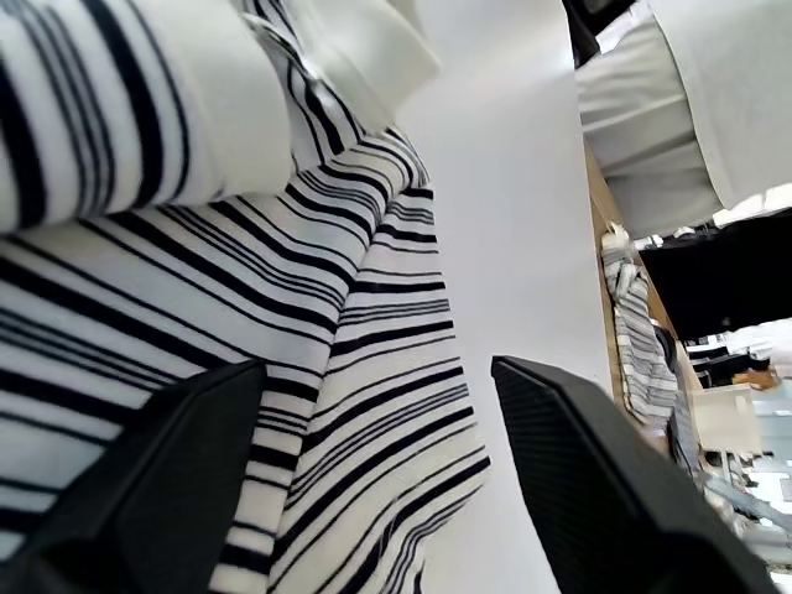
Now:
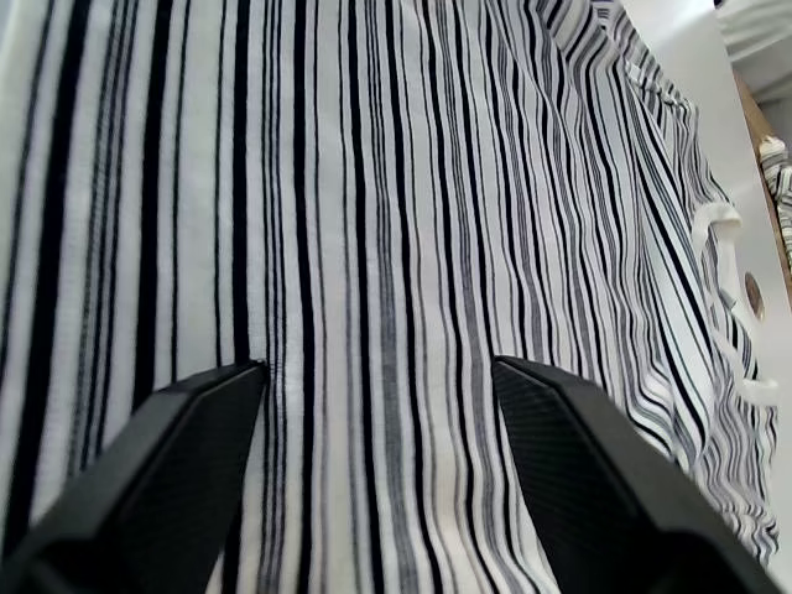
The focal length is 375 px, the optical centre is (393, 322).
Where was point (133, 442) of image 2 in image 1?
on the gripper
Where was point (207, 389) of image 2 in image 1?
on the gripper
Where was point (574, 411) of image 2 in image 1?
on the gripper
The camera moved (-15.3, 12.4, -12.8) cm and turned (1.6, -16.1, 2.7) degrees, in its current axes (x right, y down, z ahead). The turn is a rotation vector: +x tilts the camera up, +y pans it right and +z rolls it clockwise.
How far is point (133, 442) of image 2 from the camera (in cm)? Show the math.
Match in image 1: it moves with the camera, so can't triangulate
Depth by eye: about 6.0 cm
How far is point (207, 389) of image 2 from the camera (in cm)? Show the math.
Match in image 1: it moves with the camera, so can't triangulate
Depth by eye: about 7.2 cm
